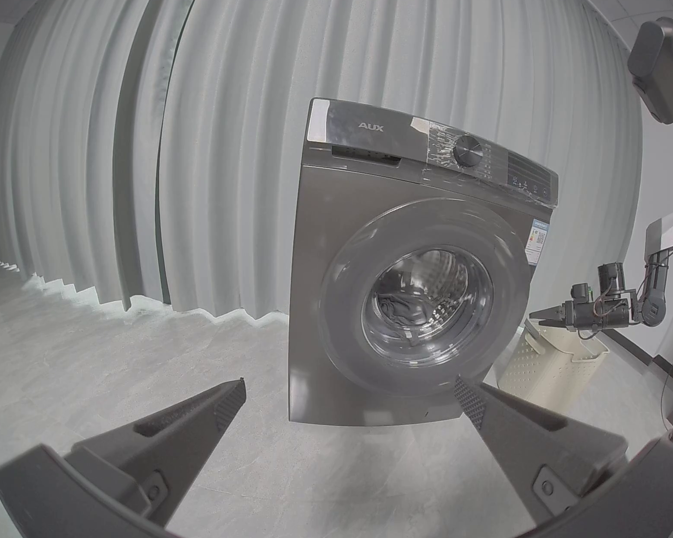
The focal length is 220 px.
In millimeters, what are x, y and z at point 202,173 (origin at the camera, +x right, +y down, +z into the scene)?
(-579, -412, 846)

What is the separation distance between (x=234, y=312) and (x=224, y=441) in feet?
2.344

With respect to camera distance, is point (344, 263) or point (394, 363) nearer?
point (344, 263)

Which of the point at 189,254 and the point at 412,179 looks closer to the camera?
the point at 412,179

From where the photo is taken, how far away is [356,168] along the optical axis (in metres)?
0.375

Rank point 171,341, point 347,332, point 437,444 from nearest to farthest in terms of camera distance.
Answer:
point 347,332 → point 437,444 → point 171,341

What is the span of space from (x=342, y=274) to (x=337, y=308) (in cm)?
7.1

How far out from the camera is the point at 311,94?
763mm

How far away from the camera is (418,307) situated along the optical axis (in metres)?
0.613

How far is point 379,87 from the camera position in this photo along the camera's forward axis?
2.511 ft

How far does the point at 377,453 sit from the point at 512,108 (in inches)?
61.87

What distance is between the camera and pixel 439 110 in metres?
0.809

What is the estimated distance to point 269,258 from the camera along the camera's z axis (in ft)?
3.449

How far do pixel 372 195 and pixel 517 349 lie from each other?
0.899 meters

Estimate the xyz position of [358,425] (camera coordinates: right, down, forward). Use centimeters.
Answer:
(6.6, 50.1, 62.6)

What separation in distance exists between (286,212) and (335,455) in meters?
0.925

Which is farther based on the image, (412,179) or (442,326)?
(442,326)

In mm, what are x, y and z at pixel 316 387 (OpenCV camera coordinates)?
(-56, 314, 553)

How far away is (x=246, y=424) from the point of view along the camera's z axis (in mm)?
591

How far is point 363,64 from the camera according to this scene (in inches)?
28.16

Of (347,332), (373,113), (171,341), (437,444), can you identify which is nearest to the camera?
(373,113)

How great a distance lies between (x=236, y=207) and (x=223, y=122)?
0.379 metres

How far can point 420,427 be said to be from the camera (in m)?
0.643
